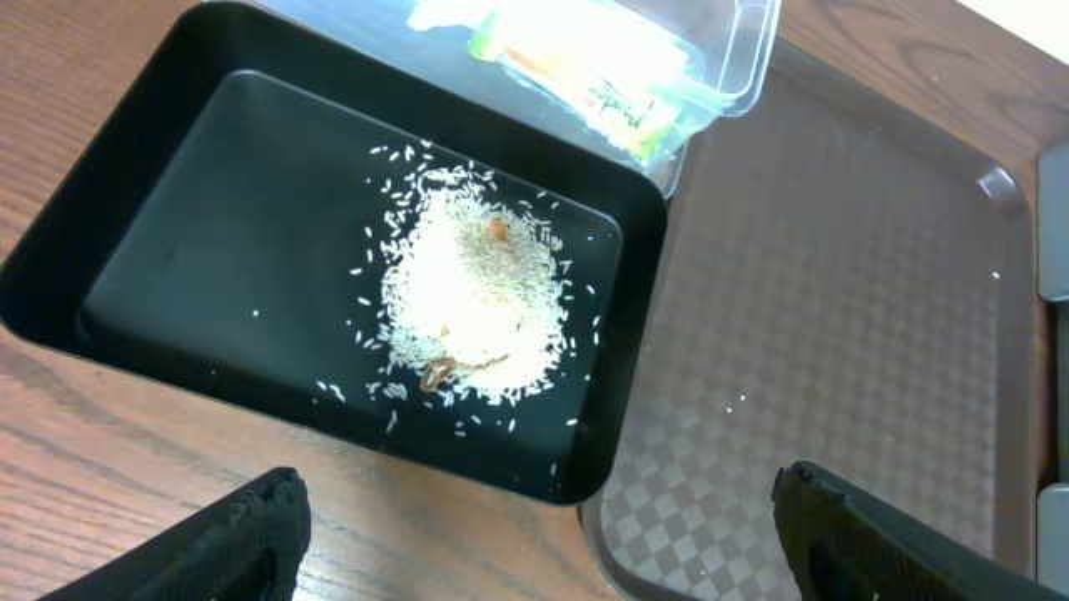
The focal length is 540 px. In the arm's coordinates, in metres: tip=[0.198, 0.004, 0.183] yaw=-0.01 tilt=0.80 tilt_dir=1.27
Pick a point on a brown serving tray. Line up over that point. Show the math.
Brown serving tray: pixel (835, 334)
Going straight down, the gripper lands at: (423, 478)
Gap right in the image ≈ 0.270 m
Gap up in the image ≈ 0.095 m
Image right, in the arm's axes = (cos(yaw), sin(yaw)) = (cos(-0.01), sin(-0.01)) = (1.000, -0.010)
Image up, in the arm's axes = (-sin(yaw), cos(yaw)) = (0.010, 1.000)
Move = gap right · image right + gap up · image up = 0.270 · (1.000, -0.010) + 0.095 · (0.010, 1.000) = (0.271, 0.092) m
Goal = tip + move = (0.198, 0.004) + (0.271, 0.092) = (0.469, 0.096) m
Distance to move = √(0.271² + 0.092²) = 0.286 m
Lined up before the move (within 0.02 m)? 0.286 ≥ 0.02, so no
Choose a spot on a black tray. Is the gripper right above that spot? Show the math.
Black tray: pixel (159, 199)
Going straight down, the gripper lands at: (423, 478)
Gap right in the image ≈ -0.142 m
Gap up in the image ≈ 0.135 m
Image right, in the arm's axes = (cos(yaw), sin(yaw)) = (cos(-0.01), sin(-0.01)) = (1.000, -0.010)
Image up, in the arm's axes = (-sin(yaw), cos(yaw)) = (0.010, 1.000)
Move = gap right · image right + gap up · image up = -0.142 · (1.000, -0.010) + 0.135 · (0.010, 1.000) = (-0.141, 0.136) m
Goal = tip + move = (0.198, 0.004) + (-0.141, 0.136) = (0.057, 0.140) m
Distance to move = √((-0.141)² + 0.136²) = 0.196 m
Lined up (within 0.02 m)? 0.196 ≥ 0.02, so no
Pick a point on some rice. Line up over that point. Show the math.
Rice: pixel (468, 301)
Going straight down, the gripper lands at: (423, 478)
Gap right in the image ≈ 0.017 m
Gap up in the image ≈ 0.093 m
Image right, in the arm's axes = (cos(yaw), sin(yaw)) = (cos(-0.01), sin(-0.01)) = (1.000, -0.010)
Image up, in the arm's axes = (-sin(yaw), cos(yaw)) = (0.010, 1.000)
Move = gap right · image right + gap up · image up = 0.017 · (1.000, -0.010) + 0.093 · (0.010, 1.000) = (0.018, 0.093) m
Goal = tip + move = (0.198, 0.004) + (0.018, 0.093) = (0.216, 0.097) m
Distance to move = √(0.018² + 0.093²) = 0.095 m
Lined up before the move (within 0.02 m)? 0.095 ≥ 0.02, so no
